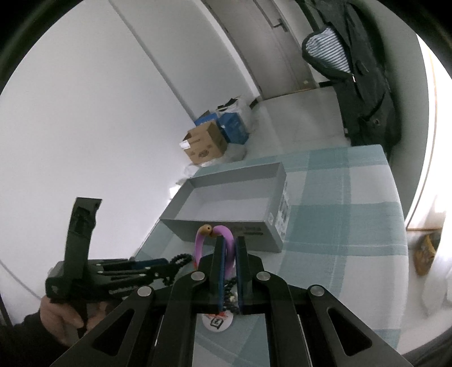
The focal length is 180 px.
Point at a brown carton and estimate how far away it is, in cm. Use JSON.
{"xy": [204, 143], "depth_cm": 114.6}
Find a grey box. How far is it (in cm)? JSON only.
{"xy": [247, 200], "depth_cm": 28.6}
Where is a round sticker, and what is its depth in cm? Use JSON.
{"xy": [214, 323], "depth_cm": 15.7}
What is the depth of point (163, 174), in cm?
116.3
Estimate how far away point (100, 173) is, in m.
0.812
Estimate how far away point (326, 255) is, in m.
0.161
